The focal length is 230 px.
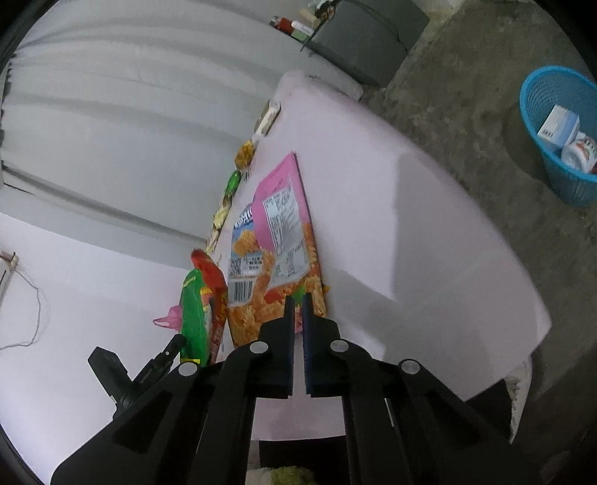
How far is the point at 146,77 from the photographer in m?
0.633

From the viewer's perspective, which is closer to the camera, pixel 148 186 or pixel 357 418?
pixel 357 418

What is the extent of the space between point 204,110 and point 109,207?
81.5 cm

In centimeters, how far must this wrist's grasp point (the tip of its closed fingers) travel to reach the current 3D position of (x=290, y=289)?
6.2

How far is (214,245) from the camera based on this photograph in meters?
0.626

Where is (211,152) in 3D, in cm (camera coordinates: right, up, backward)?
(-41.0, 45.7, -99.2)

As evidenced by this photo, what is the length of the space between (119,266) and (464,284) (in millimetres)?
1662

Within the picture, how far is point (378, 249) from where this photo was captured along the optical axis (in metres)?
0.131

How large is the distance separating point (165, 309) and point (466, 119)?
200.8 cm

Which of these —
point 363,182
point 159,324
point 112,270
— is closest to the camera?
point 363,182

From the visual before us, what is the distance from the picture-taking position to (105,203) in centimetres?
94.7

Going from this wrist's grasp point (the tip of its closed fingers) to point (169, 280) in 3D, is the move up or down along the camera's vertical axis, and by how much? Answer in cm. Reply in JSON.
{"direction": "down", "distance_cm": 18.5}

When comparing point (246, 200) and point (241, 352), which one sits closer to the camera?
point (241, 352)

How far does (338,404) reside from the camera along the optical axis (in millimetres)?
121

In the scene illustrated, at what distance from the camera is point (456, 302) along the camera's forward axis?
82 millimetres

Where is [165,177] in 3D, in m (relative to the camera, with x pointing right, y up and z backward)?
(-0.672, 0.360, -1.004)

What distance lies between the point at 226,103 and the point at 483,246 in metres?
1.078

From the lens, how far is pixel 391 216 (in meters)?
0.128

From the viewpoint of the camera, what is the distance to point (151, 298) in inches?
55.12

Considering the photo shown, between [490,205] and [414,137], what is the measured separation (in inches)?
14.94

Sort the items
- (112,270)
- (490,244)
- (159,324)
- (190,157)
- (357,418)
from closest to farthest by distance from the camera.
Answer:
(357,418)
(490,244)
(190,157)
(112,270)
(159,324)

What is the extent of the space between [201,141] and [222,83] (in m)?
0.300

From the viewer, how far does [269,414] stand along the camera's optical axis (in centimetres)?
18.6

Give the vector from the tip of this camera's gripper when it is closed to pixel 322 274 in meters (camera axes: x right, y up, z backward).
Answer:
(0.018, 0.017, -0.043)

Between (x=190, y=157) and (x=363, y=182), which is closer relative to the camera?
(x=363, y=182)

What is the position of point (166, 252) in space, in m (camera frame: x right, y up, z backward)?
(-0.850, -0.033, -1.345)

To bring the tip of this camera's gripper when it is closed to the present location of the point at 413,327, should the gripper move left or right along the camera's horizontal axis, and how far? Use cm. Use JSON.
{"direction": "right", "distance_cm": 5.6}
